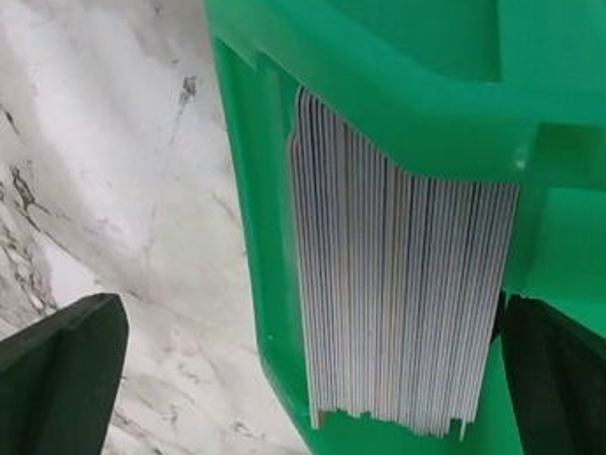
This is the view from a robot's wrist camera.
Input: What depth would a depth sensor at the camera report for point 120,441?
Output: 30.2 centimeters
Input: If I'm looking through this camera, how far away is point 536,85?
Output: 7.6 centimeters
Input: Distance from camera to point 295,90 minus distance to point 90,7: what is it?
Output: -5.7 centimeters
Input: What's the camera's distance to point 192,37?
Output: 16.2 centimeters
